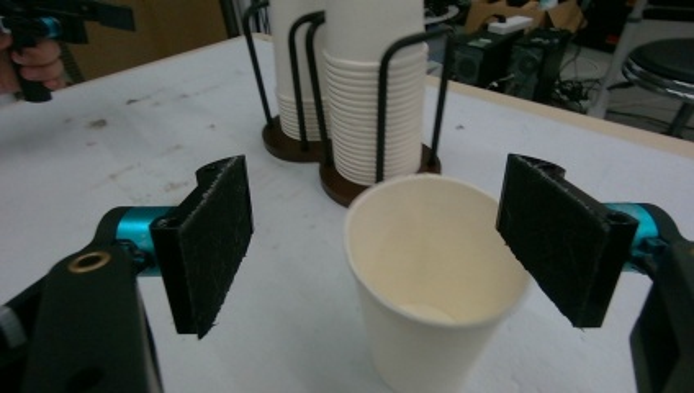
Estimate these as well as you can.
Please tell me the depth of the single white paper cup at (434, 284) as seen from the camera.
Roughly 197 mm from the viewpoint.
The single white paper cup at (434, 284) and the spot at pixel (23, 189): distance?
About 397 mm apart.
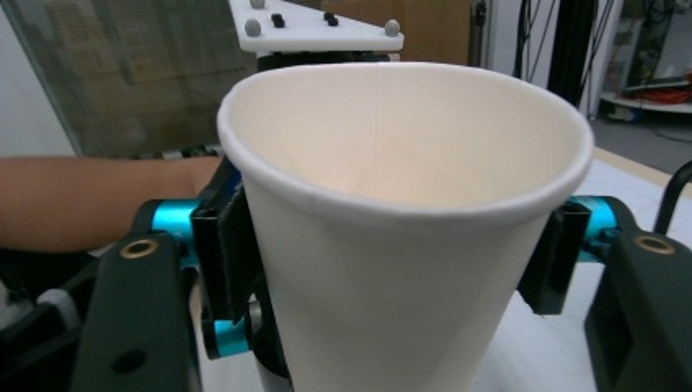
Please tell me the depth of the spot at pixel (511, 44) as seen from the camera.
Roughly 1783 mm from the viewpoint.
The spot at pixel (278, 51) and the spot at pixel (421, 22): distance?
About 1837 mm apart.
